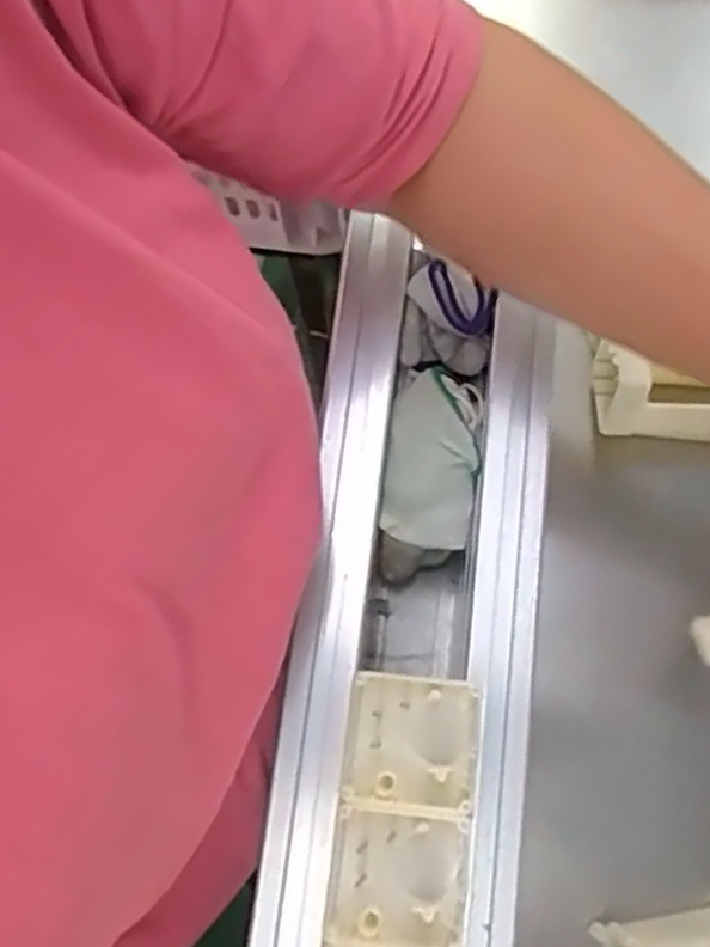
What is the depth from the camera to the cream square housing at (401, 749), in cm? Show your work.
Opposite edges: (409, 677), (409, 806)
True span parallel to the image plane ≈ 5.2 cm
Span in the image = 806 − 677 = 129 px
Focal length ≈ 880 px
Distance from the camera = focal length × true span ÷ span in the image = 880 × 5.2 ÷ 129 = 35.5 cm
